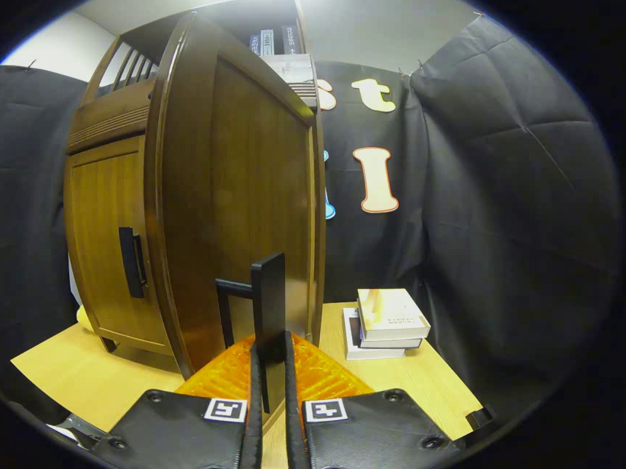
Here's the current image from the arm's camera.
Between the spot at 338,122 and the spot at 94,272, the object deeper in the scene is the spot at 338,122.
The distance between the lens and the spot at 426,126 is 91.6 cm.
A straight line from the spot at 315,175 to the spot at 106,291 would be 49.1 cm long.
